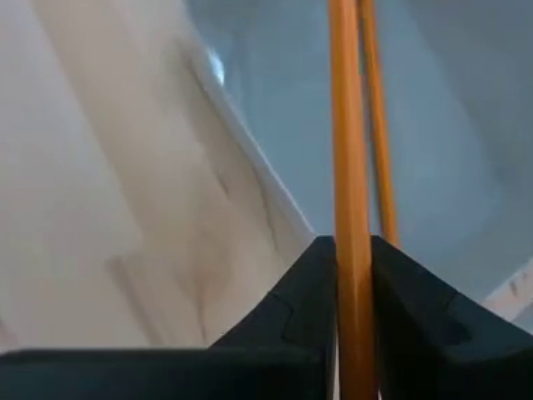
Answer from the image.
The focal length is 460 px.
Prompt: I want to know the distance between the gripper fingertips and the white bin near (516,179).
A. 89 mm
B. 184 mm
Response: B

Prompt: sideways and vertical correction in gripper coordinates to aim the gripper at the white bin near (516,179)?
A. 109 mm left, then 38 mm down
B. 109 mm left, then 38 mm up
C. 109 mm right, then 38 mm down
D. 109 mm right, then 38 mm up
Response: C

